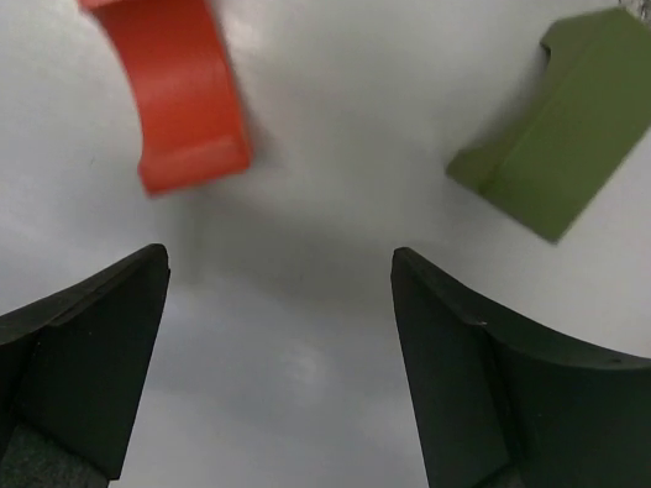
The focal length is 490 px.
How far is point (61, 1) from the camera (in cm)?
14.4
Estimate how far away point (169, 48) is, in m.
0.137
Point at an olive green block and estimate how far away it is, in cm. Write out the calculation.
Location: (610, 80)
Edges: (502, 209), (641, 23)
Apparent size = √((641 - 502)² + (209 - 23)²) = 232 px
Actual size ≈ 5.9 cm
Depth = focal length · actual size / apparent size = 490 · 5.9 / 232 = 12.5 cm
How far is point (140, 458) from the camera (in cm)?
18.2
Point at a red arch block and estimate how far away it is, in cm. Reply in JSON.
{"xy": [146, 0], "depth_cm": 12.2}
